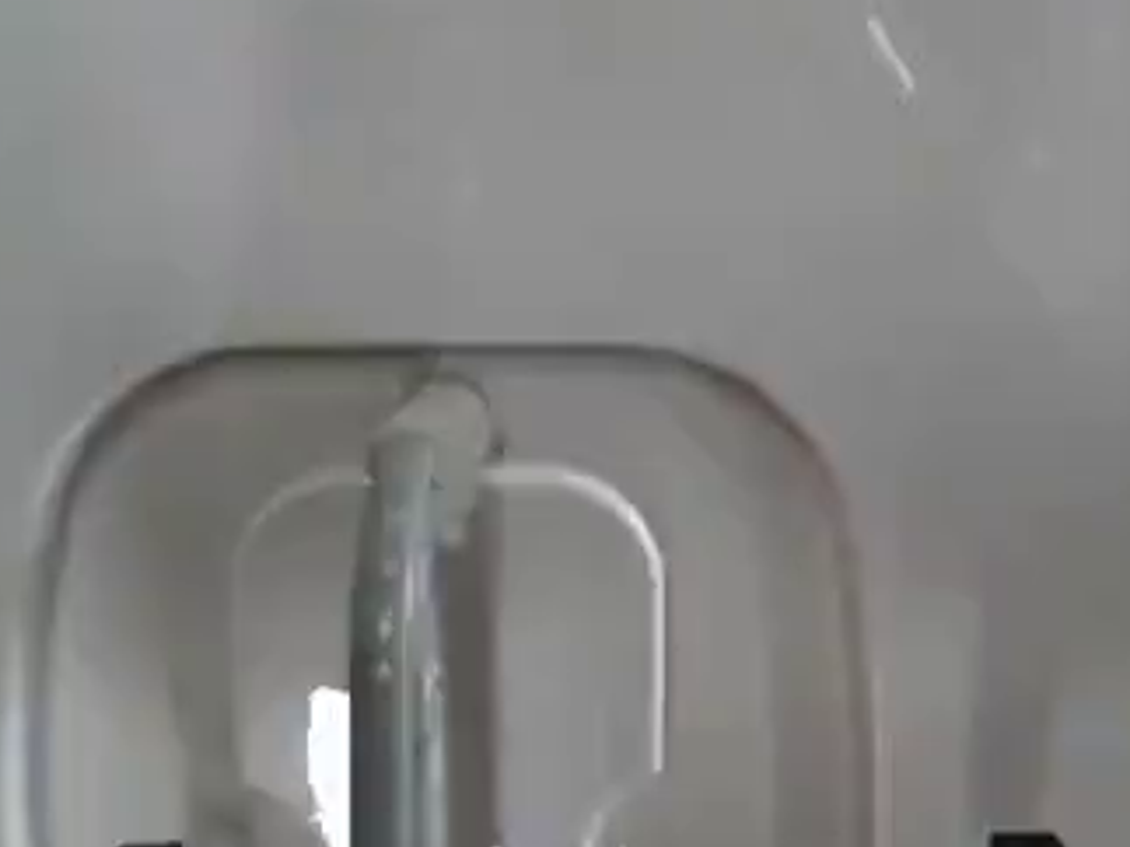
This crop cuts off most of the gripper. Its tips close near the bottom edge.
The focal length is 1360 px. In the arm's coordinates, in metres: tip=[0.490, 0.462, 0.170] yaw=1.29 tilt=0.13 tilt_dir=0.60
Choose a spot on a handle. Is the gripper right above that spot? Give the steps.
Handle: pixel (404, 824)
Where the gripper would land: (598, 802)
Gap right in the image ≈ -0.022 m
Gap up in the image ≈ 0.001 m
Image right, in the arm's axes = (cos(yaw), sin(yaw)) = (cos(1.29), sin(1.29)) = (0.277, 0.961)
Image up, in the arm's axes = (-sin(yaw), cos(yaw)) = (-0.961, 0.277)
Move = gap right × image right + gap up × image up = -0.022 × (0.277, 0.961) + 0.001 × (-0.961, 0.277) = (-0.007, -0.021) m
New position = tip + move = (0.490, 0.462) + (-0.007, -0.021) = (0.483, 0.441) m
Distance to move = √((-0.007)² + (-0.021)²) = 0.022 m
Lined up (within 0.02 m)? 0.022 ≥ 0.02, so no
